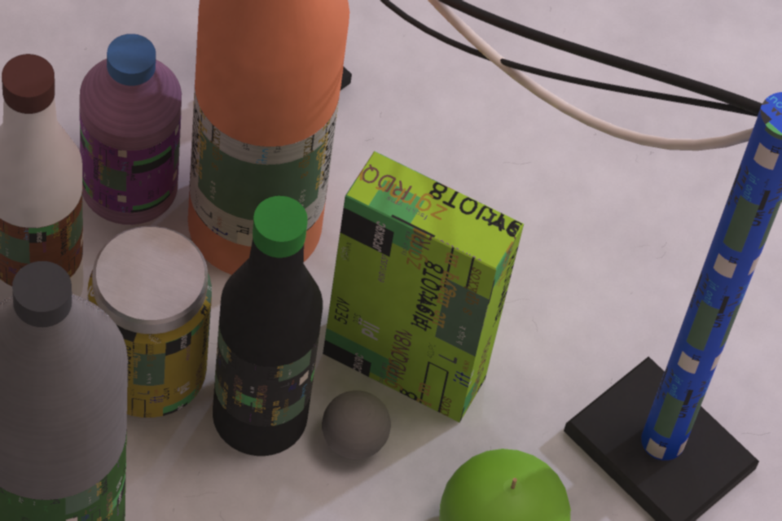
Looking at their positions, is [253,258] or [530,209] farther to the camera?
[530,209]

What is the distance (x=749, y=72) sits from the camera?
188.8 cm

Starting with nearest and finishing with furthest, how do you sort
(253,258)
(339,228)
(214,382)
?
(253,258) → (214,382) → (339,228)

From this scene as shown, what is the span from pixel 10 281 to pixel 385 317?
236 mm

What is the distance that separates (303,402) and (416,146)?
242 mm

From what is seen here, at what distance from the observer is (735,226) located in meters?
1.478

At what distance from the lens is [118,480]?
154.1 cm

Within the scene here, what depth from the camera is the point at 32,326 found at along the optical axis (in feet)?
4.584

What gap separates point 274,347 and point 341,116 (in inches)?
11.69

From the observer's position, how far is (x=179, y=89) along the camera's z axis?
5.617 ft

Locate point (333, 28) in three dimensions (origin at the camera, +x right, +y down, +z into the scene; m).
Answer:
(-0.033, -0.134, 1.576)

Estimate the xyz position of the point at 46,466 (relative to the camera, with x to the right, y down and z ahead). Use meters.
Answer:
(-0.185, 0.111, 1.467)

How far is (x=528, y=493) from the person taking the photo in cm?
162.3

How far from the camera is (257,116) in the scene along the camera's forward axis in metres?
1.608

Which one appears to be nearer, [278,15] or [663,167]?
[278,15]

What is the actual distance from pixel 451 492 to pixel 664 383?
0.144 m

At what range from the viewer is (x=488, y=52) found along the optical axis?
1600 mm
